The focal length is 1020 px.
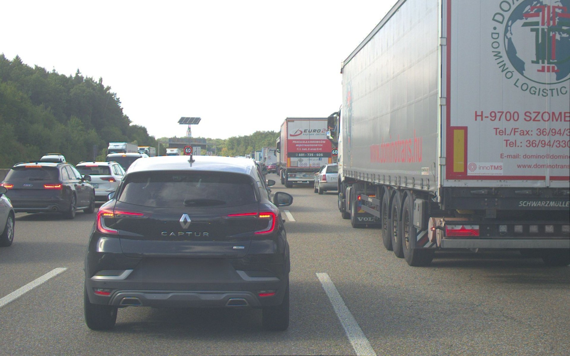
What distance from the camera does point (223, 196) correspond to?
340 inches

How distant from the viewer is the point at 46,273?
13537 millimetres

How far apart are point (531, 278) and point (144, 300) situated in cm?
681

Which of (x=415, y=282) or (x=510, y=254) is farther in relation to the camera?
(x=510, y=254)

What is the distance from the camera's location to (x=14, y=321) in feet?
31.5

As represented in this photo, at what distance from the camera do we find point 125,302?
27.3 feet

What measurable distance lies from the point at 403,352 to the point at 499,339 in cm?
117

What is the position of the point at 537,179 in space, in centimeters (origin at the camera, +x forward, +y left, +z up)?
(1168, -292, -6)

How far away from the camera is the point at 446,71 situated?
38.5ft

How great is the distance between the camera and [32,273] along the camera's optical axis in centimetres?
1346

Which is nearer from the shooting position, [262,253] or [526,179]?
[262,253]

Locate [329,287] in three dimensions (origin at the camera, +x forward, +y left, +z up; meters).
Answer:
(12.26, -0.56, -1.36)

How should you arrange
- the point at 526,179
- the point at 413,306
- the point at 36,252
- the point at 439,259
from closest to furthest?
the point at 413,306 < the point at 526,179 < the point at 439,259 < the point at 36,252

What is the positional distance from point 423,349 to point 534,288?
4.36 metres

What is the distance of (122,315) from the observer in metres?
9.16

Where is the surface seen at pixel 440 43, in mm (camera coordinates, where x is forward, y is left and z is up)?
(11820, -1824, 1514)

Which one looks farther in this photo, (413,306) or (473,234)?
(473,234)

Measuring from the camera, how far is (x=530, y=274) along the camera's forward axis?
13.9m

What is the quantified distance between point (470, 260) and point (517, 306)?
178 inches

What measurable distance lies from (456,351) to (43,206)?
705 inches

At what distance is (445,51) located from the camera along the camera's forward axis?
11802 mm

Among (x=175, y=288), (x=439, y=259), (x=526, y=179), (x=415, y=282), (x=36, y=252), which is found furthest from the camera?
(x=36, y=252)

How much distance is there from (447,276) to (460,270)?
2.41 ft
